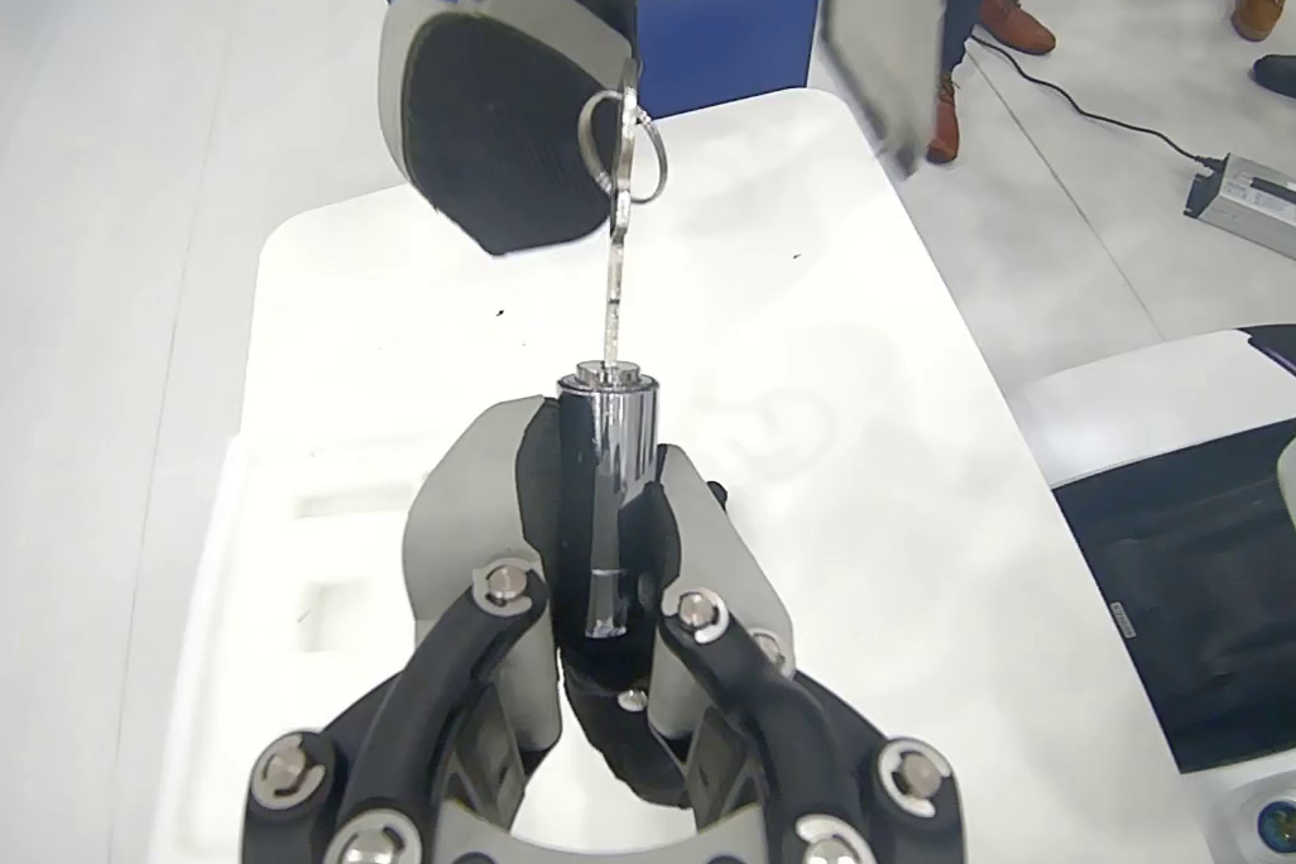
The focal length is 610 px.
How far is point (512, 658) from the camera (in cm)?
8.0
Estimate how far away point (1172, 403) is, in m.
0.668
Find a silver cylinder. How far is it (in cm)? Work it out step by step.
Location: (609, 404)
Edge pixels: (608, 364), (608, 638)
Size in the image = 638 - 364 = 274 px
Actual size ≈ 4.8 cm
Distance from the camera = focal length · actual size / size in the image = 610 · 4.8 / 274 = 10.7 cm
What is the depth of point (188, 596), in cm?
112.3
